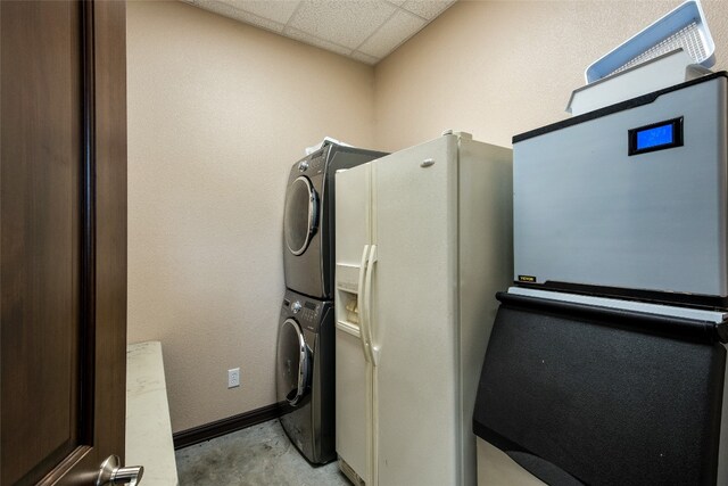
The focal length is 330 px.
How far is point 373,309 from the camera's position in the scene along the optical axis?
1.53m

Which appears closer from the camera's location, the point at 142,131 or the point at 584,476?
the point at 584,476

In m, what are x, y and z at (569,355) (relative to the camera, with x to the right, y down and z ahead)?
(0.55, 0.30, 0.88)

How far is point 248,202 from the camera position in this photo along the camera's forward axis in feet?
7.81

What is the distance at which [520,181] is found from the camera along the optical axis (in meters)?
1.14

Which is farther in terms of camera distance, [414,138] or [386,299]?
[414,138]

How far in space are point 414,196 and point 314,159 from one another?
98cm

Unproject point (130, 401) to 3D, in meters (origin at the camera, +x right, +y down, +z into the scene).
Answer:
(-0.93, 0.63, 1.30)

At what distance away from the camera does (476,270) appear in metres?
1.24

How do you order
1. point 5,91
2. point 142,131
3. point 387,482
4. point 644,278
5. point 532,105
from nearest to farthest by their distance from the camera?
point 5,91
point 644,278
point 387,482
point 532,105
point 142,131

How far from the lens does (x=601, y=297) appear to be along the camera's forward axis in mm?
911

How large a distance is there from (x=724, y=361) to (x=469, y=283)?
649 mm

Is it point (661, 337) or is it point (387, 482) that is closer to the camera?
point (661, 337)

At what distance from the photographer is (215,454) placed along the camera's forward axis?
2.07 meters

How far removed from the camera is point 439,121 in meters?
2.26

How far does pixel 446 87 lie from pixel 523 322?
175 centimetres

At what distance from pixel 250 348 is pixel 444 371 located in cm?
166

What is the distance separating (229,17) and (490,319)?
8.36 ft

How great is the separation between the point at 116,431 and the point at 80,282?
327mm

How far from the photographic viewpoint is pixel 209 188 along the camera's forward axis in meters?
2.25

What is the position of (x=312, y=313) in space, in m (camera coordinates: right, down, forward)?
(-0.31, 0.43, 1.98)

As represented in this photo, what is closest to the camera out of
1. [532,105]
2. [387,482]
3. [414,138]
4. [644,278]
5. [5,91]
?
[5,91]

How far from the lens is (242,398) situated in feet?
7.72
